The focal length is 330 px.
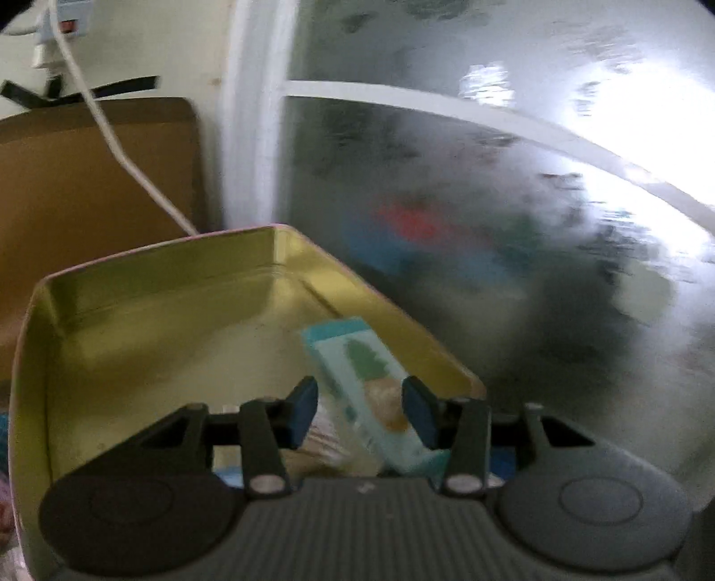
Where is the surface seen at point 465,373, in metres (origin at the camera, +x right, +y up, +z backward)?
(0.068, -0.045, -0.213)

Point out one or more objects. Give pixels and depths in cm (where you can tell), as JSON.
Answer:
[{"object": "frosted window", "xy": [469, 188]}, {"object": "open gold tin", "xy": [148, 313], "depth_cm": 30.8}, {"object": "white cable", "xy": [112, 134]}, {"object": "brown board", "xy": [90, 188], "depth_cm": 26.0}]

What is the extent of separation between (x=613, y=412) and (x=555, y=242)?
191 mm

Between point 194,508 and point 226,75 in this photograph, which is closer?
point 194,508

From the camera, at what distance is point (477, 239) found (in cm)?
30.6

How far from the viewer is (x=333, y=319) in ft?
1.121

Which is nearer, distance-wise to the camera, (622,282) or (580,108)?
(580,108)

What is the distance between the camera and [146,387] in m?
0.244

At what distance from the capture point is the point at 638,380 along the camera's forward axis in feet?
0.780

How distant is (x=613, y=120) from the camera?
0.591 feet

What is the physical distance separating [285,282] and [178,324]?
139 millimetres

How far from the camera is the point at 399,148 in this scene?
31.7 cm

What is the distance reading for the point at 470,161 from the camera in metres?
0.278

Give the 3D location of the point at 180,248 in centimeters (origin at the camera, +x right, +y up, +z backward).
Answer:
(-19.8, 6.3, -31.6)

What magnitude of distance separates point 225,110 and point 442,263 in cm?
36.2

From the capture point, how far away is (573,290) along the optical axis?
10.26 inches

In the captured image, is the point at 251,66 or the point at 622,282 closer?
the point at 622,282

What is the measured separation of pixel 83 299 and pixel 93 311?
0.019 meters
